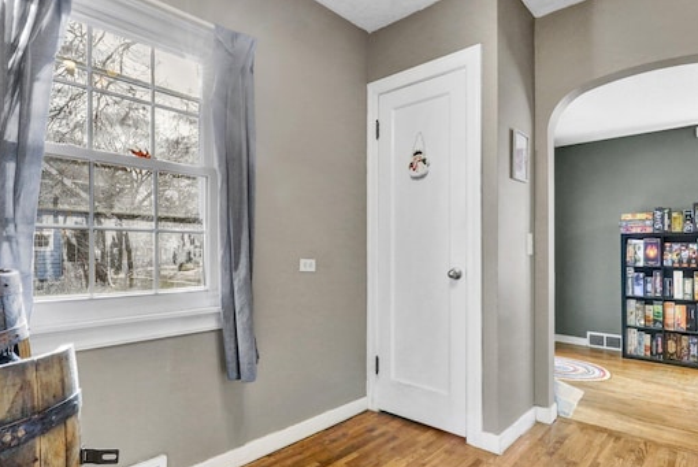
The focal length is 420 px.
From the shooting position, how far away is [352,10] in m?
2.63

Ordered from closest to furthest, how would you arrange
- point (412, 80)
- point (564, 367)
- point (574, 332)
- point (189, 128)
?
point (189, 128) → point (412, 80) → point (564, 367) → point (574, 332)

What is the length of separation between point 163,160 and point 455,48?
5.64 ft

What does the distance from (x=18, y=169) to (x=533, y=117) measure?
271 centimetres

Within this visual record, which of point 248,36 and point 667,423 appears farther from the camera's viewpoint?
point 667,423

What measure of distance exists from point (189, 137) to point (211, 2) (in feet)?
2.10

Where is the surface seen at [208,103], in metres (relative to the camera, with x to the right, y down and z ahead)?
(-0.67, -0.61, 1.99)

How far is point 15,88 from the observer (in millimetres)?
1347

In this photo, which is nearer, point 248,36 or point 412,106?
point 248,36

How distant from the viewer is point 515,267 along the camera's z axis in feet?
8.11

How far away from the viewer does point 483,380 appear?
2.27m

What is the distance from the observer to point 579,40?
2.61 metres

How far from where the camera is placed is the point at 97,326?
1549 millimetres

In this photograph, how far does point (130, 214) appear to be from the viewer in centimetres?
177

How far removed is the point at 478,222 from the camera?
7.66 ft

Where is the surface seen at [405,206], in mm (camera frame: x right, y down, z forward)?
(354, -169, 2671)

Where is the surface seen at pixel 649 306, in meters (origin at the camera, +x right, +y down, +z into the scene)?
(3.12, 0.76, 4.47)

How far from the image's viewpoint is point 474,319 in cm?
232

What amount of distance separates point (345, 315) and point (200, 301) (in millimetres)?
992

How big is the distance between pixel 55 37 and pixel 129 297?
3.24 ft

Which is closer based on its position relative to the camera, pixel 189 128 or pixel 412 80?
pixel 189 128

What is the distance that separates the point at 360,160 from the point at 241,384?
1553 millimetres

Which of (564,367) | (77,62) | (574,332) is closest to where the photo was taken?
(77,62)
